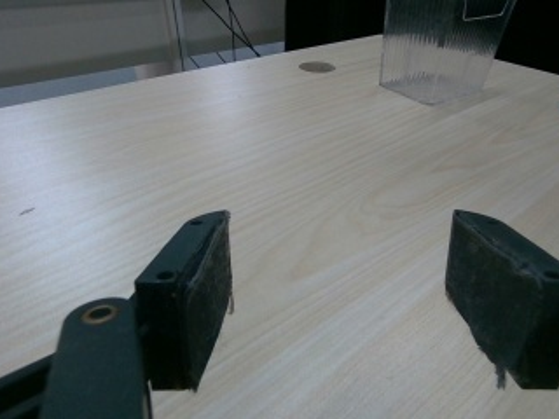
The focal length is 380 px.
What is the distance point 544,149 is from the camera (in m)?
0.314

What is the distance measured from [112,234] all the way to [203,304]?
171 millimetres

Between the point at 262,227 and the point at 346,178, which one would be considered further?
the point at 346,178

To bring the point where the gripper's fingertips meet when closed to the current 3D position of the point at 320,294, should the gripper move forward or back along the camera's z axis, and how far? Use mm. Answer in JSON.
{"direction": "forward", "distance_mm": 78}

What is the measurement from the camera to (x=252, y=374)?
157mm

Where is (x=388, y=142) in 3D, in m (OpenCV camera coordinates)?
(0.095, -0.058, 0.323)

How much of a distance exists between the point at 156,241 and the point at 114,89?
263 millimetres

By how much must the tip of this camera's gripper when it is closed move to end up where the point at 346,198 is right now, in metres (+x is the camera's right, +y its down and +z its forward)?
(0.027, -0.015, 0.144)

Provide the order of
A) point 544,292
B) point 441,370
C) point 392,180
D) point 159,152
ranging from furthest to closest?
point 159,152
point 392,180
point 441,370
point 544,292

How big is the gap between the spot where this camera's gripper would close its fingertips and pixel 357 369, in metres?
0.076

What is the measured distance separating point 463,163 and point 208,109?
0.240 metres

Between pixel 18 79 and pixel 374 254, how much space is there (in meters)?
1.395

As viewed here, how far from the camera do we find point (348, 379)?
0.154m

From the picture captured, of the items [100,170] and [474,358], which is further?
[100,170]

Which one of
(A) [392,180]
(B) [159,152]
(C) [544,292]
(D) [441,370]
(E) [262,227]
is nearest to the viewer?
(C) [544,292]

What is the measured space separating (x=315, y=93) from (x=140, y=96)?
0.183 m

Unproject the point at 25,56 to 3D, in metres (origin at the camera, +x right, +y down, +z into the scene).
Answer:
(-0.769, -0.465, 1.210)

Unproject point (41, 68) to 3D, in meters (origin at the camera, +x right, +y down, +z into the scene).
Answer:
(-0.747, -0.443, 1.248)

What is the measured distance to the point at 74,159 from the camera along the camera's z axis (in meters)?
0.297

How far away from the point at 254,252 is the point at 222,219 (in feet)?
0.398

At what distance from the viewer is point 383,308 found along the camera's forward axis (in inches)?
7.18

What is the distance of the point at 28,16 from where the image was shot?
3.817ft

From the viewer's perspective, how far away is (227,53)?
1.695m

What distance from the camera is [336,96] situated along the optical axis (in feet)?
1.346

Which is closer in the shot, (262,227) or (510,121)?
(262,227)

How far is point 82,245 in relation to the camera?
0.727 ft

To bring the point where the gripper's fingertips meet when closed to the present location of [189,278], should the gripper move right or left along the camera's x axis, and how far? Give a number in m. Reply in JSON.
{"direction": "left", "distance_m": 0.035}
